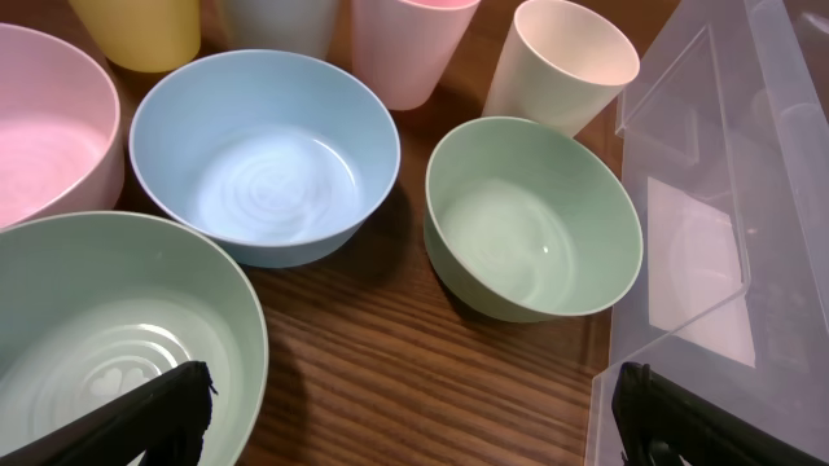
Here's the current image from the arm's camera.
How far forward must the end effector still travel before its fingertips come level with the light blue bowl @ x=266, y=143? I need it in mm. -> 175 millimeters
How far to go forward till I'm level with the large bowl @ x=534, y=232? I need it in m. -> 0.165 meters
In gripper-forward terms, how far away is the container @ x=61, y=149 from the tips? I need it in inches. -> 5.5 inches
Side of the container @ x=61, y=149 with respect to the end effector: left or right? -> left
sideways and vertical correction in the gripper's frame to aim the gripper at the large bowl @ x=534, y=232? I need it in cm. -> right 7.4 centimeters; down 4.2 centimeters
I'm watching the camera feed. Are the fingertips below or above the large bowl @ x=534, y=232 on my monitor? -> below
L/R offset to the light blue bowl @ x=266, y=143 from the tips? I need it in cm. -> left 8.8 centimeters
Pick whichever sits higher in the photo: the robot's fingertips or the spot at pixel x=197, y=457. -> the robot's fingertips
